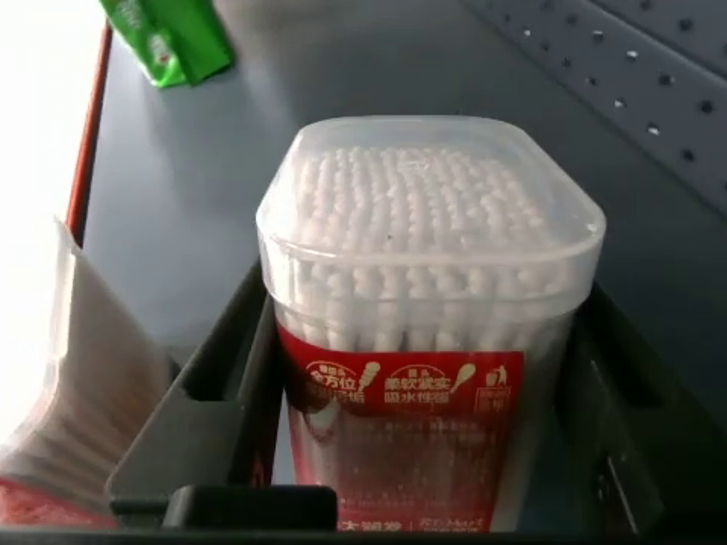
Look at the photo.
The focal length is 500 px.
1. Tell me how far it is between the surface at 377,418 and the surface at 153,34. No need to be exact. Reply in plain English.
The distance from the surface at 377,418 to the surface at 153,34 is 0.35 m.
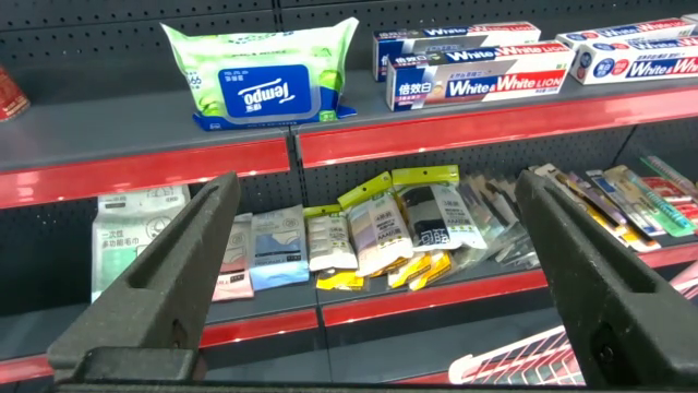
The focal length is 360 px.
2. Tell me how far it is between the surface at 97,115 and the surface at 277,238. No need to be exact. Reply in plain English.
The distance from the surface at 97,115 to the surface at 277,238 is 0.41 m.
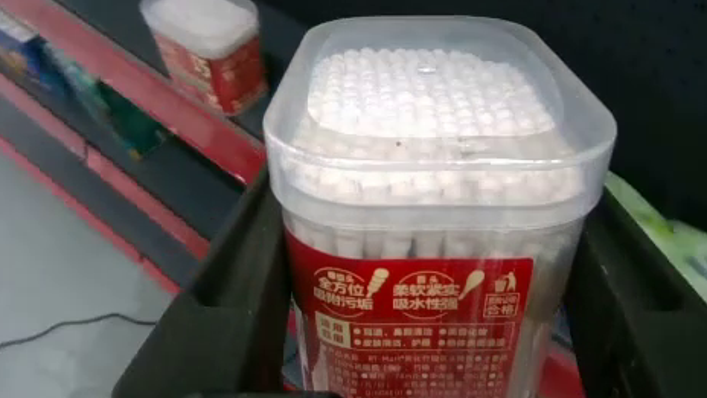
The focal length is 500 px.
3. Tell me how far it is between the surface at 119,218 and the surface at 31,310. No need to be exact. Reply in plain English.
The distance from the surface at 119,218 to the surface at 31,310 is 0.35 m.
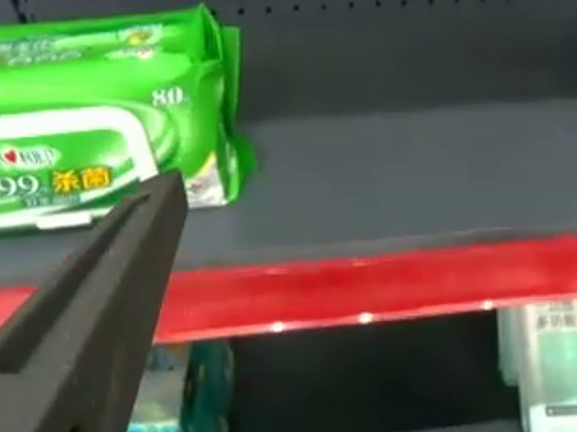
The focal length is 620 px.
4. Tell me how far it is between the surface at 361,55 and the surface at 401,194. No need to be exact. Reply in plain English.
The distance from the surface at 361,55 to the surface at 401,194 is 0.18 m.
